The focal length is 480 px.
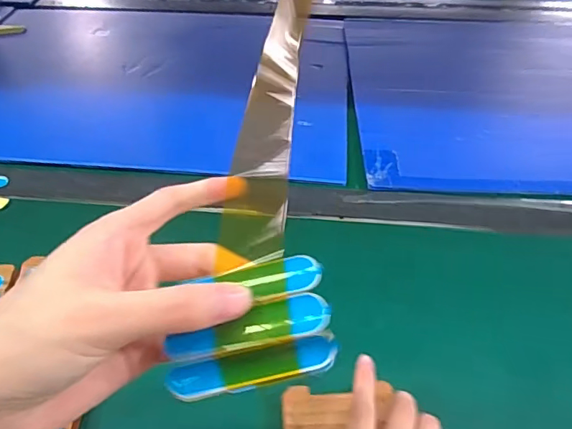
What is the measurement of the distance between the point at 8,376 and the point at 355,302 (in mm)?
294

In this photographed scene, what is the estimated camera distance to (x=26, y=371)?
155 mm

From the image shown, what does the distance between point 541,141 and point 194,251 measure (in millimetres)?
492

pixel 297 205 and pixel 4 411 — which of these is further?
pixel 297 205

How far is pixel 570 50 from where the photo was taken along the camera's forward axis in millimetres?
702

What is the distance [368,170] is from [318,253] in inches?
4.95

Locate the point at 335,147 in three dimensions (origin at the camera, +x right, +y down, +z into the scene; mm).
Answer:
(56, -77, 541)

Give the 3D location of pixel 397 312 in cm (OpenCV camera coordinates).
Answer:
(9.1, 7.9, 40.7)

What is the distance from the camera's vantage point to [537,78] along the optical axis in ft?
2.167

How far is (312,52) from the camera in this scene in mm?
688

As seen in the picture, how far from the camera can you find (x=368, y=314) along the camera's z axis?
40.4 centimetres

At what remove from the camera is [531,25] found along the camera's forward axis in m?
0.747

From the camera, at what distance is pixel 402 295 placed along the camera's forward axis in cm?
41.8

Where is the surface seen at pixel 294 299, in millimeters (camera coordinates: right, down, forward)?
(3, 30, 179)

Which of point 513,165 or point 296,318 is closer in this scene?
point 296,318

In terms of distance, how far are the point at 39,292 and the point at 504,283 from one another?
0.370 meters

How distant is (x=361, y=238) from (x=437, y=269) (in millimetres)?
72

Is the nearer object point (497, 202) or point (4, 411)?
point (4, 411)

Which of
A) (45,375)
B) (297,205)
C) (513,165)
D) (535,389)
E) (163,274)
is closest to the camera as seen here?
(45,375)

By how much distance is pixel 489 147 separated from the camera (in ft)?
1.777

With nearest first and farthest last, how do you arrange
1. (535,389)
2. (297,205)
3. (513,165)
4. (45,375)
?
(45,375) < (535,389) < (297,205) < (513,165)

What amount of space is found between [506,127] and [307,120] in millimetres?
237

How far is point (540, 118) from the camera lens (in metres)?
0.595
